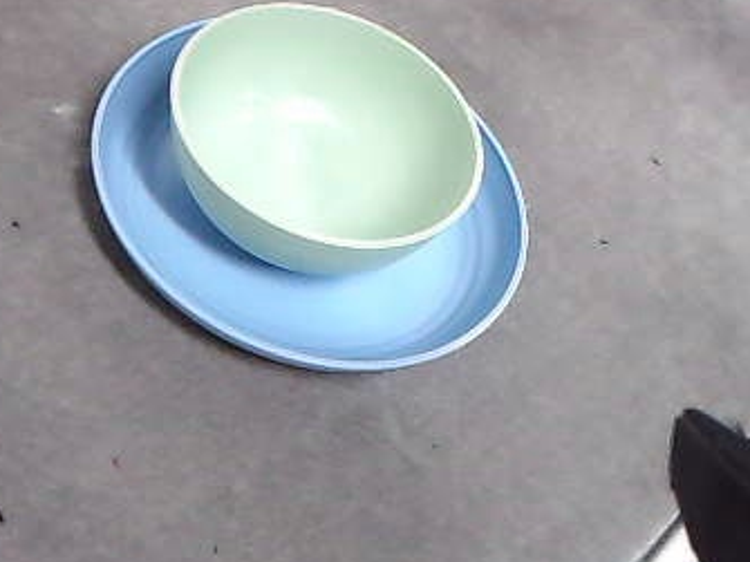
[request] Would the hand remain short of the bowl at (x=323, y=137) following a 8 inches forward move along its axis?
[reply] yes
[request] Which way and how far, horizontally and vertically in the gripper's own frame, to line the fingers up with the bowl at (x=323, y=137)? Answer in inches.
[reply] 0.3 inches to the right, then 2.8 inches down
